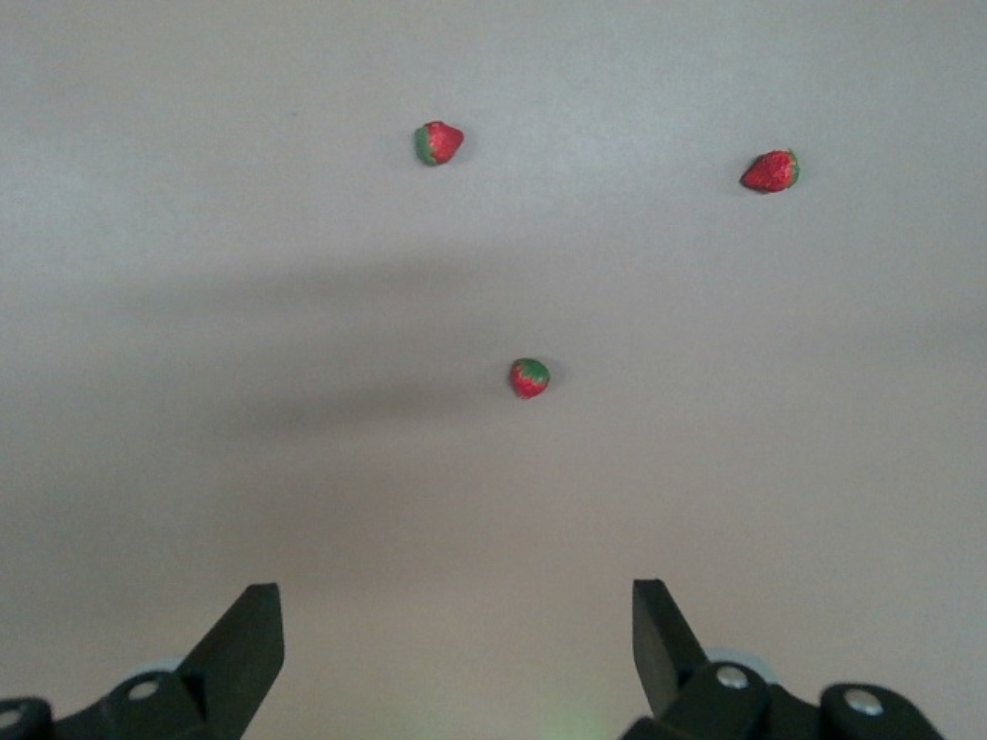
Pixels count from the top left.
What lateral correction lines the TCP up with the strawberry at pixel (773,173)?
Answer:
Right: 22.7 cm.
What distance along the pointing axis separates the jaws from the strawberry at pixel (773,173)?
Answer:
31.4 cm.
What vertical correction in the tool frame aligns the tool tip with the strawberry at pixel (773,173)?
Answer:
Up: 17.8 cm.
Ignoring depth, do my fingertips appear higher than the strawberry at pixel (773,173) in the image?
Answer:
No.
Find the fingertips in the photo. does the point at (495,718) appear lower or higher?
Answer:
Lower.
